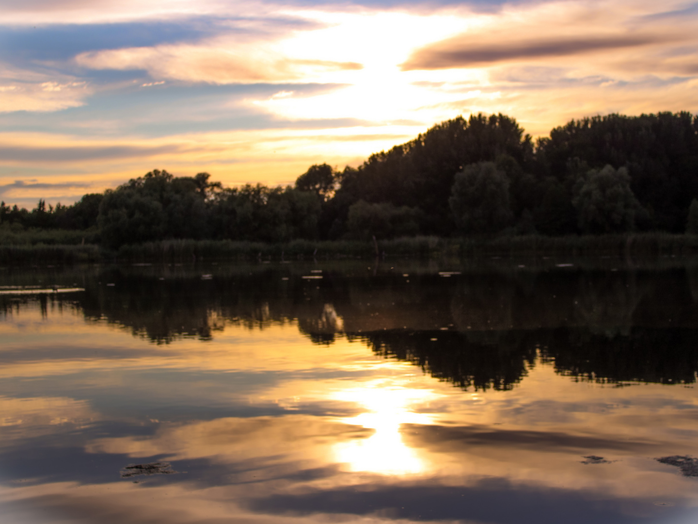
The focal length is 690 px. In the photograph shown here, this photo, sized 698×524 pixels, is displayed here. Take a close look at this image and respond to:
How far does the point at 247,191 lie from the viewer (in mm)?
68249

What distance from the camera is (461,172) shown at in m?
70.2

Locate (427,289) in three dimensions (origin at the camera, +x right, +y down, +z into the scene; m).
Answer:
(2.25, 0.80, 19.80)

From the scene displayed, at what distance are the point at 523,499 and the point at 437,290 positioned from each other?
15.0m

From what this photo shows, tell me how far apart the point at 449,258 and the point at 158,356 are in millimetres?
40815

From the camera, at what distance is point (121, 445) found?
5768 millimetres

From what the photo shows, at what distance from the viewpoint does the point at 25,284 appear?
92.5ft

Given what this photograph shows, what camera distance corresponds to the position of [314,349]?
10210 mm

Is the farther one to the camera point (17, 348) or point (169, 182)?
point (169, 182)

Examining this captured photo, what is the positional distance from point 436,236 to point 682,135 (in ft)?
102

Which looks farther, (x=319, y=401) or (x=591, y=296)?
(x=591, y=296)

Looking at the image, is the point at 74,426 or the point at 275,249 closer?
the point at 74,426

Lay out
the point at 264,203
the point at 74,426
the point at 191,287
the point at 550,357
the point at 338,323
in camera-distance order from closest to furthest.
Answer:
1. the point at 74,426
2. the point at 550,357
3. the point at 338,323
4. the point at 191,287
5. the point at 264,203

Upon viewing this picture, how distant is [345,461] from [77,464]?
2.05 m

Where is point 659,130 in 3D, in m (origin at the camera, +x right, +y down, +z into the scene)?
(33.63, -14.20, 74.18)

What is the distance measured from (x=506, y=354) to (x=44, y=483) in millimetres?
6040

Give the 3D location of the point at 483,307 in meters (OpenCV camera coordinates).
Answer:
(2.88, 0.97, 14.75)

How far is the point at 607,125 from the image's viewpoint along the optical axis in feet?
247

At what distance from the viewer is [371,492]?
4572mm

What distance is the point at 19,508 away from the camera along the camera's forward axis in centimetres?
457

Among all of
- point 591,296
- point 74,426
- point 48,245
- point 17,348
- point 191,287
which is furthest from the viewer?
point 48,245

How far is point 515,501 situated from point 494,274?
2333cm

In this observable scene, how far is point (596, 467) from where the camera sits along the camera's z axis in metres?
4.89
